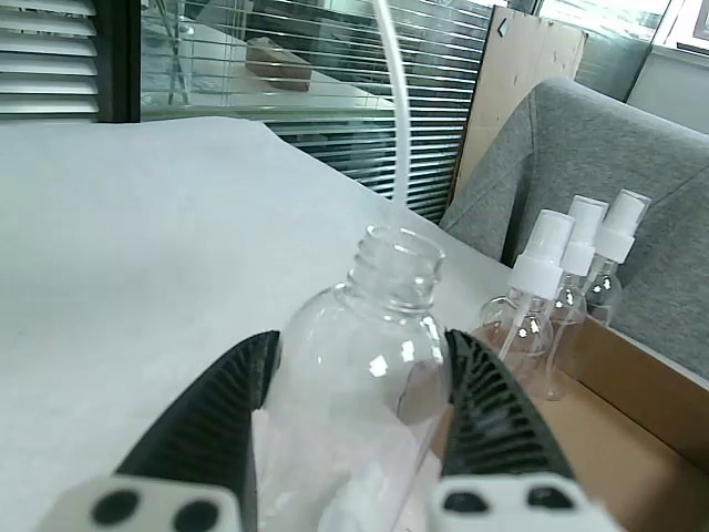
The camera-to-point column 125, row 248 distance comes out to 15.6in.
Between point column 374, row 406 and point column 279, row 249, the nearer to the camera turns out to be point column 374, row 406.
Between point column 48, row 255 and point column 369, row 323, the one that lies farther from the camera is point column 48, row 255.
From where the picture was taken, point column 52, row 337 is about 11.8in away.
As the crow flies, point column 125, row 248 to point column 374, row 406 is 13.2in.
